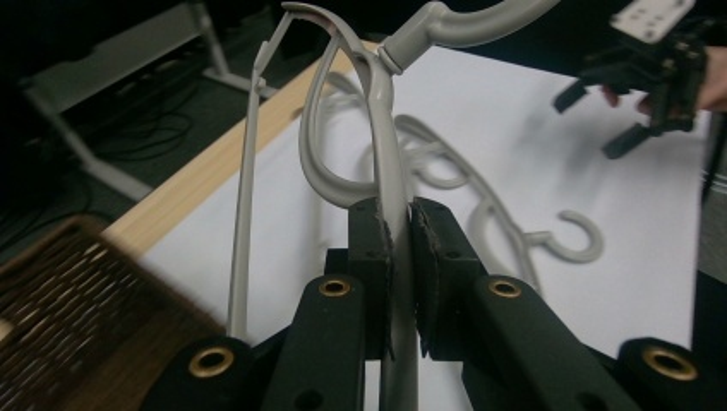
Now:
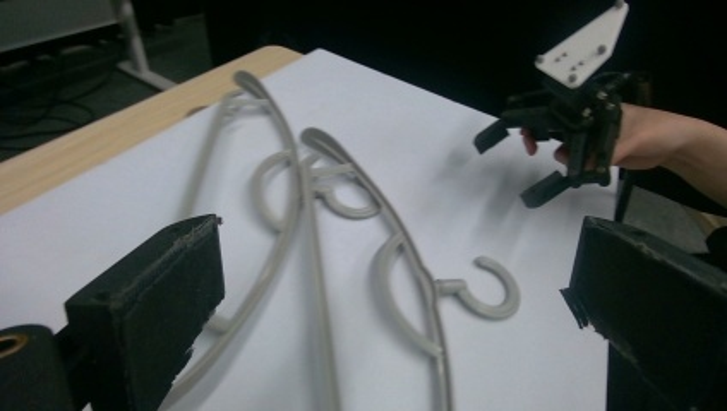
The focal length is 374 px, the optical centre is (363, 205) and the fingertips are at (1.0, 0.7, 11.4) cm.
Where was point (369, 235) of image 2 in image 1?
[462, 201]
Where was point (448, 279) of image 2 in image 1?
[536, 232]
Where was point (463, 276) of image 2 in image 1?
[550, 228]
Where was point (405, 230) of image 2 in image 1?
[493, 194]
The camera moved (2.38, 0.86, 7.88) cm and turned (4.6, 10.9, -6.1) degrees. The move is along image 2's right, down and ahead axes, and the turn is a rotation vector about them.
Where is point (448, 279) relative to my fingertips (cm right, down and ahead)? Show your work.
In image 1: (536, 232)
Lens distortion: small
Without the rotation = (536, 232) rotated by (-4.6, -10.9, 6.1) degrees = (452, 273)
Parallax in y = 273 - 279 = -6 px, too small to triangulate
Depth by eye: about 33.4 cm
Right of the camera = (x - centre x) * depth / focal length = (448 - 363) * 33.4 / 374 = 7.6 cm
Down from the camera = (y - centre y) * depth / focal length = (279 - 205) * 33.4 / 374 = 6.6 cm
Offset = (right, down, depth) - fingertips = (7.6, 6.6, 33.4) - (1.0, 0.7, 11.4) = (6.6, 5.9, 22.0) cm
If I closed now, would that point be between the fingertips? no
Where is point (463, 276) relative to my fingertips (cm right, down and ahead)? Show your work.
In image 1: (550, 228)
Lens distortion: small
Without the rotation = (550, 228) rotated by (-4.6, -10.9, 6.1) degrees = (465, 271)
Parallax in y = 271 - 276 = -5 px, too small to triangulate
Depth by eye: about 35.1 cm
Right of the camera = (x - centre x) * depth / focal length = (463 - 363) * 35.1 / 374 = 9.4 cm
Down from the camera = (y - centre y) * depth / focal length = (276 - 205) * 35.1 / 374 = 6.7 cm
Offset = (right, down, depth) - fingertips = (9.4, 6.7, 35.1) - (1.0, 0.7, 11.4) = (8.4, 6.0, 23.7) cm
If I closed now, would that point be between the fingertips? no
